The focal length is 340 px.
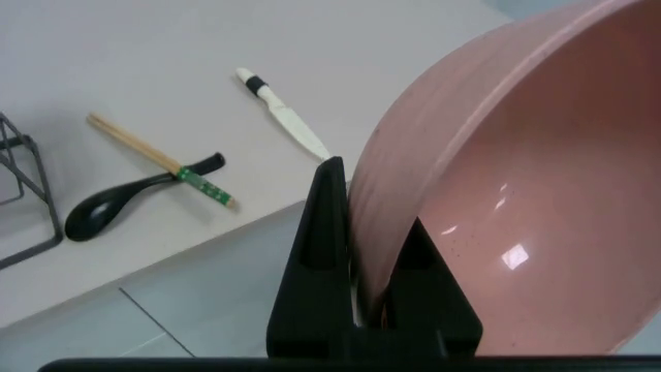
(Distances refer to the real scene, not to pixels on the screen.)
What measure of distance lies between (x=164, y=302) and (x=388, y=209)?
425 millimetres

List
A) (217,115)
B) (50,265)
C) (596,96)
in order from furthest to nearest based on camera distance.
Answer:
(217,115) > (50,265) > (596,96)

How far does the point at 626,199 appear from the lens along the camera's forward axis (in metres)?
0.137

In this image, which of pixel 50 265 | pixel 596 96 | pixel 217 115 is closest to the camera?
pixel 596 96

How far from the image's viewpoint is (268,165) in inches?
15.97

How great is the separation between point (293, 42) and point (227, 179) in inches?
11.91

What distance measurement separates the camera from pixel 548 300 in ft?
0.479

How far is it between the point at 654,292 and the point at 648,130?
62 millimetres

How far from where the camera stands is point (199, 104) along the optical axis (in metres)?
0.455

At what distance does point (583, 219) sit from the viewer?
14.6 cm

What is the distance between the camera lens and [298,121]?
0.442 metres

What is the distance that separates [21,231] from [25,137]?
0.411 feet

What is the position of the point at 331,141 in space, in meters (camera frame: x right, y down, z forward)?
(0.002, -0.067, 0.441)

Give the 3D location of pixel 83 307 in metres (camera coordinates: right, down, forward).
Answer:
(-0.247, 0.115, 0.334)

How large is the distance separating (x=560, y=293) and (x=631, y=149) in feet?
0.215

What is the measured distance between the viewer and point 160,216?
1.151ft

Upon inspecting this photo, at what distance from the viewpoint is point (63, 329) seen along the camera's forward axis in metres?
0.348

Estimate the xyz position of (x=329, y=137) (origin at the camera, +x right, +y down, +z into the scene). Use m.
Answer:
(0.000, -0.071, 0.444)

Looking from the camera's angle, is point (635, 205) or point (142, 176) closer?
point (635, 205)

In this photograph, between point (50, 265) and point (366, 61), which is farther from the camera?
point (366, 61)

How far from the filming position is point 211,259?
39.3cm

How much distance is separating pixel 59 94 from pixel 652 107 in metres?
0.580

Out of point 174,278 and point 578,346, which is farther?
point 174,278
